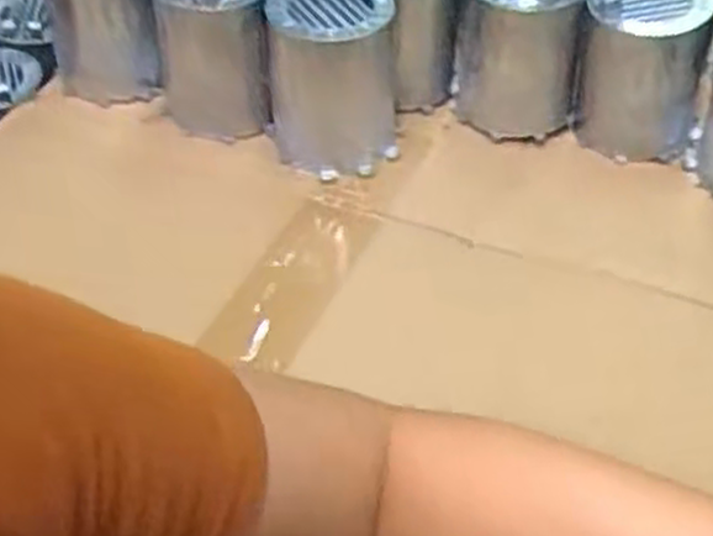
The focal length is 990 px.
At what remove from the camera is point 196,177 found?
0.71 m

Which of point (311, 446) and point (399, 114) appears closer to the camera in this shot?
point (311, 446)

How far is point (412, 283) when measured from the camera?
2.246ft

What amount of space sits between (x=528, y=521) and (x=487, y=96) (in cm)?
45.2

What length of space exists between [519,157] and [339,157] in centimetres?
13.8

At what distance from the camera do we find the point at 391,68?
2.508 feet

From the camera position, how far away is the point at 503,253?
692mm

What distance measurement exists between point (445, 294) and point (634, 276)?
0.13m

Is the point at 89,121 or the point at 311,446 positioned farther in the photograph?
the point at 89,121

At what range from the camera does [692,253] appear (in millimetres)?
677

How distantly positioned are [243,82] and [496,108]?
19.2 cm

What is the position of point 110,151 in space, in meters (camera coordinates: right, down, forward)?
(-0.181, -0.086, 0.733)

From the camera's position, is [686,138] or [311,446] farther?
[686,138]

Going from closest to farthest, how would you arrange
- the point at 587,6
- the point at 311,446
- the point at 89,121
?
the point at 311,446 < the point at 587,6 < the point at 89,121

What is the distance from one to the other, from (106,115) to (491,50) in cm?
29.7

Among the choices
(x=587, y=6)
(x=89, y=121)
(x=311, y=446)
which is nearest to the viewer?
(x=311, y=446)

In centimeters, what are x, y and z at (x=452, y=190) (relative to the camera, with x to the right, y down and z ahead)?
(7.0, -5.6, 72.2)

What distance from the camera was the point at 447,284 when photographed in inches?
26.81

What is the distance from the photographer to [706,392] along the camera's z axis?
608 millimetres

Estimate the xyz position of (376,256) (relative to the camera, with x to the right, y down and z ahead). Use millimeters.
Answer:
(15, -8, 699)

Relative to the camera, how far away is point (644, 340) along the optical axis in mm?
638

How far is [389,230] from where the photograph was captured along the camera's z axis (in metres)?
0.71

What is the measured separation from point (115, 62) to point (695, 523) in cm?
56.9
